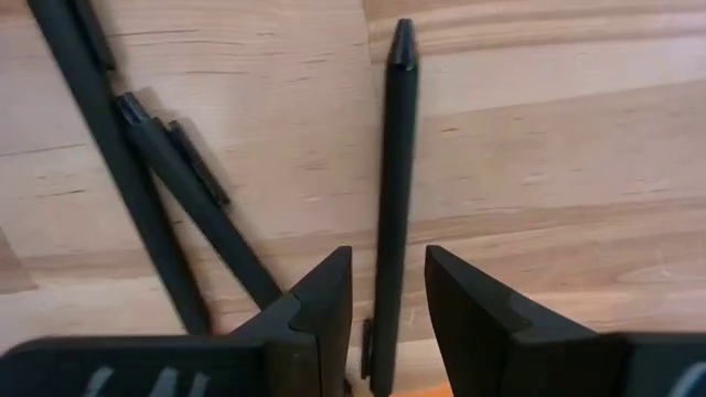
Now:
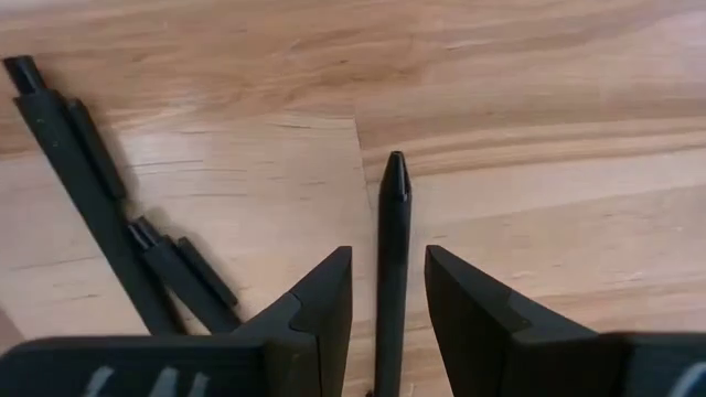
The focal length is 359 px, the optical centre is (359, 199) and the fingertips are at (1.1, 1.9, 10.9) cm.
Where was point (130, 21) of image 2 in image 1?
out of view
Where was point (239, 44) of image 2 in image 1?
out of view
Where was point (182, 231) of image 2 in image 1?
[173, 113]
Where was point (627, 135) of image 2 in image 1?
[655, 11]
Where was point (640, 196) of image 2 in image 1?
[665, 89]
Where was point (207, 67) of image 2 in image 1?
out of view
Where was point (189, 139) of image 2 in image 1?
[182, 3]
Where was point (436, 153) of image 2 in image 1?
[445, 29]
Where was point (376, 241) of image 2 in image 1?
[380, 134]
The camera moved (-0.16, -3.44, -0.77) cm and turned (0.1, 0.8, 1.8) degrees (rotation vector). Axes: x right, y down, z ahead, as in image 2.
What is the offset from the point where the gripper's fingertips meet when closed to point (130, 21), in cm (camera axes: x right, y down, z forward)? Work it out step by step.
In image 1: out of view, so can't triangulate
Estimated depth ≈ 9.2 cm
Right of the camera = (x - centre x) × depth / focal length = (130 - 359) × 9.2 / 359 = -5.9 cm
Down from the camera = (y - centre y) × depth / focal length = (21 - 199) × 9.2 / 359 = -4.6 cm
From the fingertips = (right, down, depth) - fingertips = (-5.9, -4.6, 9.2) - (1.1, 1.9, 10.9) = (-7.0, -6.5, -1.7) cm
Would closing now pinch that exact spot? no
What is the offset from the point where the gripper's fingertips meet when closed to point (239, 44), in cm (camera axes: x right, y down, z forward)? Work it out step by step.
In image 1: out of view, so can't triangulate
Estimated depth ≈ 9.4 cm
Right of the camera = (x - centre x) × depth / focal length = (239 - 359) × 9.4 / 359 = -3.1 cm
Down from the camera = (y - centre y) × depth / focal length = (44 - 199) × 9.4 / 359 = -4.1 cm
From the fingertips = (right, down, depth) - fingertips = (-3.1, -4.1, 9.4) - (1.1, 1.9, 10.9) = (-4.2, -6.0, -1.5) cm
Would closing now pinch that exact spot? no
